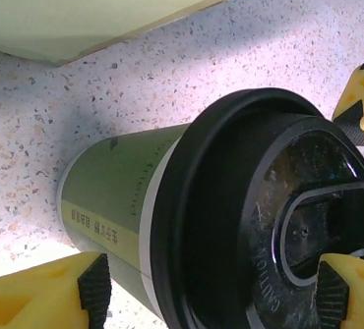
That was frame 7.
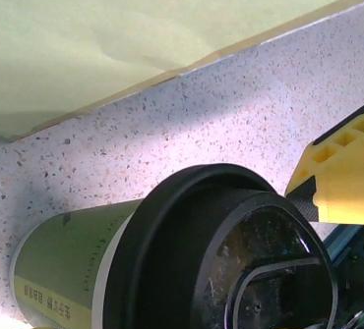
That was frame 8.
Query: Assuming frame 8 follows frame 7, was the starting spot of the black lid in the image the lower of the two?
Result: No
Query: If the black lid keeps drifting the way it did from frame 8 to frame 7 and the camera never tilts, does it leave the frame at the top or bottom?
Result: Top
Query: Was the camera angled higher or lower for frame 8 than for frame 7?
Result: Higher
